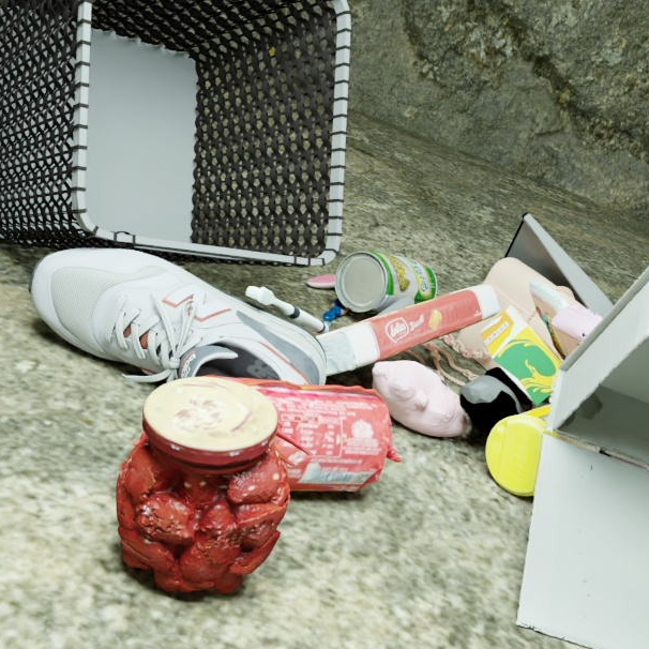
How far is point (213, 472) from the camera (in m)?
0.495
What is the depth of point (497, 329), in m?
0.964
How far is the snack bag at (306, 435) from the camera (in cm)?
66.4
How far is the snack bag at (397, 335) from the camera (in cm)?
91.0
